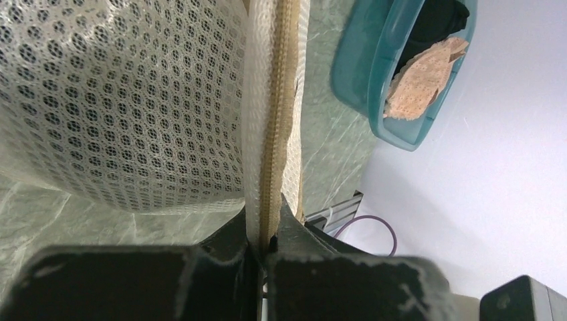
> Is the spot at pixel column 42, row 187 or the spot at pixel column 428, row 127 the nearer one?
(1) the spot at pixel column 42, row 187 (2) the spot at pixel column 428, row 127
1
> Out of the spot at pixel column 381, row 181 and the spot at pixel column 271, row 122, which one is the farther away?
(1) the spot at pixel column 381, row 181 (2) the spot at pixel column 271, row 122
1
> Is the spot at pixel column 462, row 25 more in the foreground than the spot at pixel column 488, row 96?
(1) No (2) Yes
2
